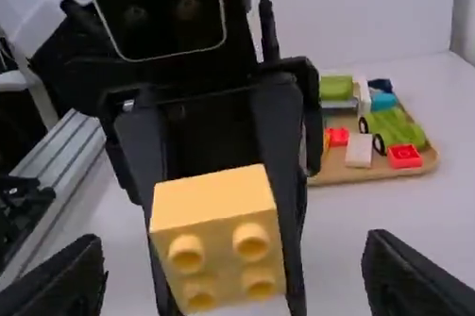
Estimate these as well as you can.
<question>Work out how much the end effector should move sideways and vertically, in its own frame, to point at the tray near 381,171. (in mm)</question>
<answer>right: 184 / down: 190</answer>
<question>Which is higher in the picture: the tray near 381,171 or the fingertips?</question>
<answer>the tray near 381,171</answer>
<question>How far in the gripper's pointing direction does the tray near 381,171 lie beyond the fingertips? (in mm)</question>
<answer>316</answer>
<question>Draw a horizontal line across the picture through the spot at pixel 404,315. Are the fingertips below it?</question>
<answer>no</answer>
